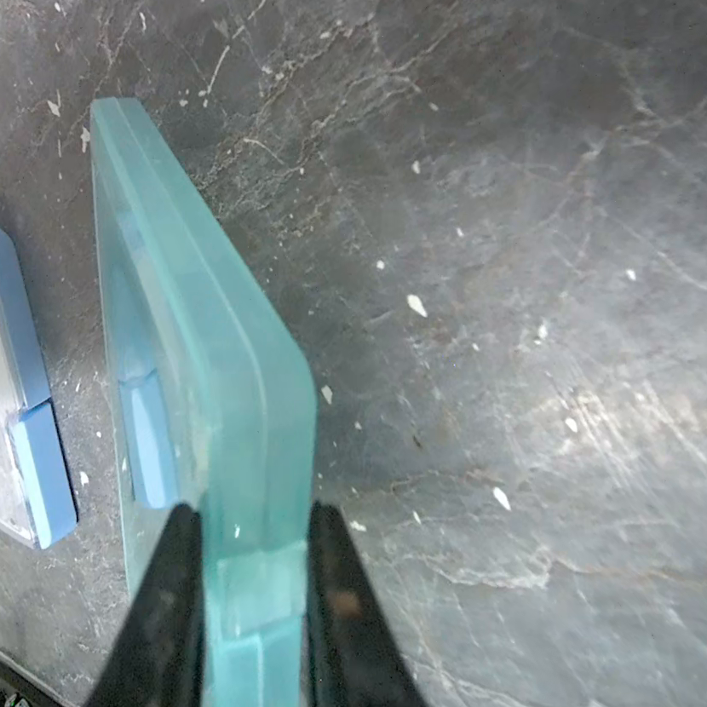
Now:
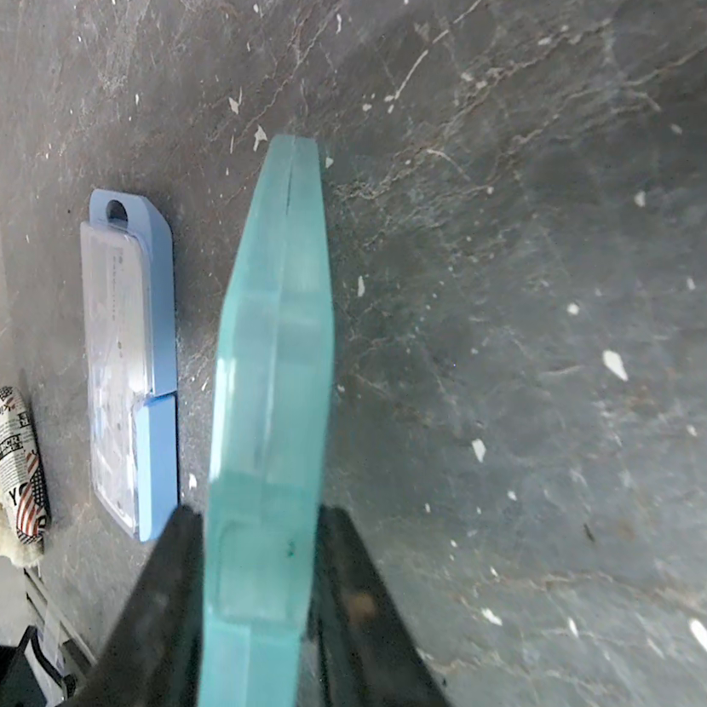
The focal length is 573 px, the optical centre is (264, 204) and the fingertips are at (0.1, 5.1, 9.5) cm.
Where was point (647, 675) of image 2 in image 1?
[471, 537]
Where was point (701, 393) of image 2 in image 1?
[478, 316]
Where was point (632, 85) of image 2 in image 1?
[397, 71]
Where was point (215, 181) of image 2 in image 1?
[50, 186]
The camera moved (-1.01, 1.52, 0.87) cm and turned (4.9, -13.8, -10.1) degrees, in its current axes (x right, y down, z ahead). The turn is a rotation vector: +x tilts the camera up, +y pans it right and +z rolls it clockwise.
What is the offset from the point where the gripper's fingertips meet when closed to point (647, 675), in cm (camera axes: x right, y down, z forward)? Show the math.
Same point in image 1: (471, 537)
Lens distortion: small
Corrected for the turn = (471, 537) rotated by (-4.9, 13.8, 10.1) degrees = (582, 703)
Shift in x = 582 - 647 = -65 px
Pixels from centre = 582 - 264 = 318 px
Depth = (focal length · move right - pixels from centre · move ahead) / shift = (573 · (-1.01) - 318 · 0.87) / (-65) = (-578.73 - 276.66) / (-65) = -855.39 / (-65) = 13.2 cm
Right of the camera ≈ 8.9 cm
Down from the camera ≈ 10.1 cm
From the fingertips = (right, down, depth) - fingertips = (8.9, 10.1, 13.2) - (0.1, 5.1, 9.5) = (8.8, 5.0, 3.7) cm
Would closing now pinch that exact spot? no
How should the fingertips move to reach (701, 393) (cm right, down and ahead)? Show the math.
Same point in image 1: (478, 316)
Lens distortion: small
Corrected for the turn = (478, 316) rotated by (-4.9, 13.8, 10.1) degrees = (629, 441)
Shift in x = 629 - 701 = -72 px
Pixels from centre = 629 - 264 = 365 px
Depth = (focal length · move right - pixels from centre · move ahead) / shift = (573 · (-1.01) - 365 · 0.87) / (-72) = (-578.73 - 317.55) / (-72) = -896.28 / (-72) = 12.4 cm
Right of the camera ≈ 9.5 cm
Down from the camera ≈ 3.8 cm
From the fingertips = (right, down, depth) - fingertips = (9.5, 3.8, 12.4) - (0.1, 5.1, 9.5) = (9.4, -1.3, 2.9) cm
Would closing now pinch that exact spot? no
